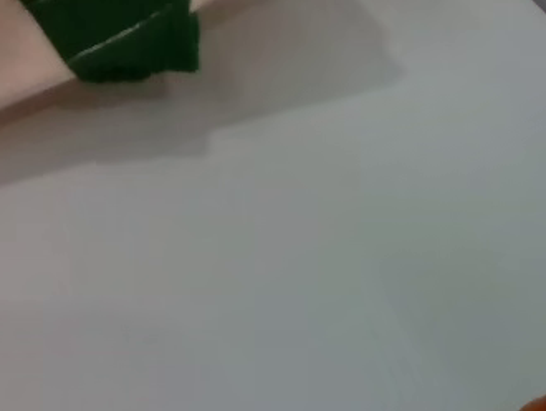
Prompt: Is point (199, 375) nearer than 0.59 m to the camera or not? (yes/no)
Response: yes

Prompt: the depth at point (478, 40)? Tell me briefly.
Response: Point (478, 40) is at a depth of 0.345 m.

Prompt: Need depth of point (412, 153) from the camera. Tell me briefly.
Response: Looking through the camera, point (412, 153) is about 0.305 m away.

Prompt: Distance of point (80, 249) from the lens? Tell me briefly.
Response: From the viewpoint of this photo, point (80, 249) is 0.266 m away.

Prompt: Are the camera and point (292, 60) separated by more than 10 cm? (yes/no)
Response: yes

